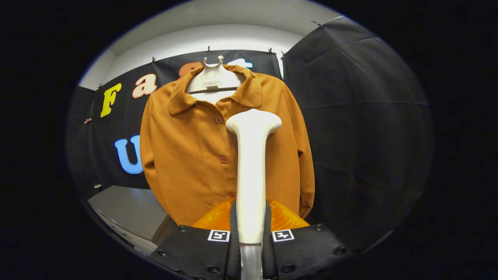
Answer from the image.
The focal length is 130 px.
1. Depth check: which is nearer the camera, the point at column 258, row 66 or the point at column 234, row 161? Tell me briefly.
The point at column 234, row 161, it seems.
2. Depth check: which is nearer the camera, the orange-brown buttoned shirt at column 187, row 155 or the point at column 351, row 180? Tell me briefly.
The orange-brown buttoned shirt at column 187, row 155, it seems.
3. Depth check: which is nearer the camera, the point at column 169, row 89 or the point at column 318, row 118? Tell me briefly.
The point at column 169, row 89, it seems.
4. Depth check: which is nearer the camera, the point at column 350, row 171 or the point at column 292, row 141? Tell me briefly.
The point at column 292, row 141, it seems.
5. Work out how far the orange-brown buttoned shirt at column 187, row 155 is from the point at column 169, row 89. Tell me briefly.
approx 216 millimeters
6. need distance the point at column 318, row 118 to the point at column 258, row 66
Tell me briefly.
Straight line: 747 millimeters.
